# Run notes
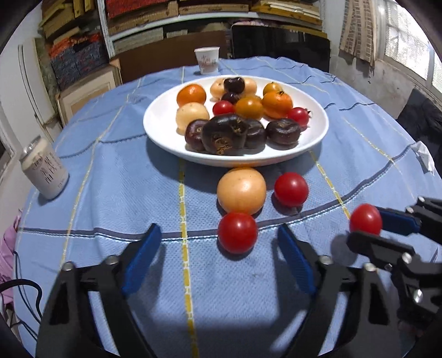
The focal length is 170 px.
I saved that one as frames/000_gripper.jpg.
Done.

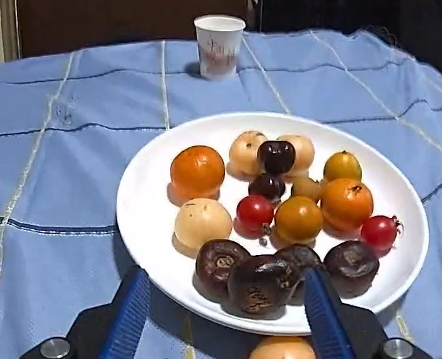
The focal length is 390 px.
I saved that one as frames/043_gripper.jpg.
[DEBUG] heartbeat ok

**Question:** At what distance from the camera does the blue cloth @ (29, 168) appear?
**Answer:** ~37.6 cm

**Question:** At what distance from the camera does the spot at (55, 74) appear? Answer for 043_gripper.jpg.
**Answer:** ~56.5 cm

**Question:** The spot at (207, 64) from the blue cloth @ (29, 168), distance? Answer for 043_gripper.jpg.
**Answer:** ~29.3 cm

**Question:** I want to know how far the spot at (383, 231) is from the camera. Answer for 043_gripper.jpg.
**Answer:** ~28.7 cm

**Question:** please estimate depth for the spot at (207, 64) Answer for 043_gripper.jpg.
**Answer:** ~54.5 cm

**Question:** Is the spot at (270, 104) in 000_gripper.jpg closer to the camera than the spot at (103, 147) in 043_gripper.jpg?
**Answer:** Yes

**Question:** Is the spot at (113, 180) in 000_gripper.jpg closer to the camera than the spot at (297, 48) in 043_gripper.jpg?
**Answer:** Yes

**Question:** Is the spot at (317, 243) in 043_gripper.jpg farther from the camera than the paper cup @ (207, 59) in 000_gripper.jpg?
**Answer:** No

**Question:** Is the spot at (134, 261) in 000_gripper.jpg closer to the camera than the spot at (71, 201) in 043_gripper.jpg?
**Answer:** Yes

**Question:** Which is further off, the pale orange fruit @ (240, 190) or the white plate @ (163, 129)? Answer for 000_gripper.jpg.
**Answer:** The white plate

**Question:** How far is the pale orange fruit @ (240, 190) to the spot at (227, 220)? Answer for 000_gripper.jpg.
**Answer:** ~2.7 cm

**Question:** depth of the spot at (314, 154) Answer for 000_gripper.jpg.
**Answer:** ~18.8 cm

